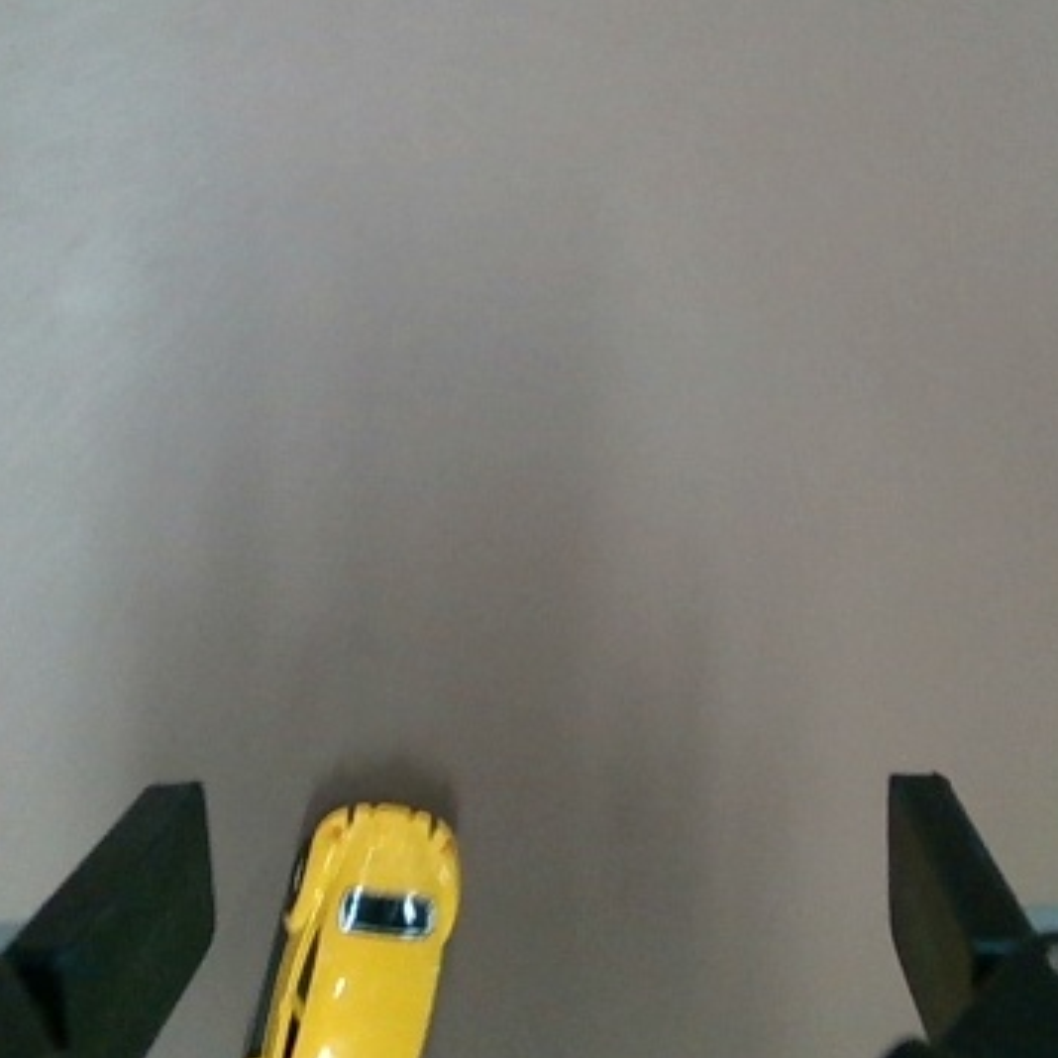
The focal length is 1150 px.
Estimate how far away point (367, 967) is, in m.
0.31
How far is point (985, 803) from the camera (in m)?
0.42
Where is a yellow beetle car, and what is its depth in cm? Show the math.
Position in the image: (361, 961)
Edges: (284, 934), (439, 975)
Apparent span = √((439 − 284)² + (975 − 934)²) = 160 px
Physical span ≈ 4.5 cm
Distance from the camera = focal length × physical span ÷ apparent span = 1150 × 4.5 ÷ 160 = 32.3 cm
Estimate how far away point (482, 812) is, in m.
0.36
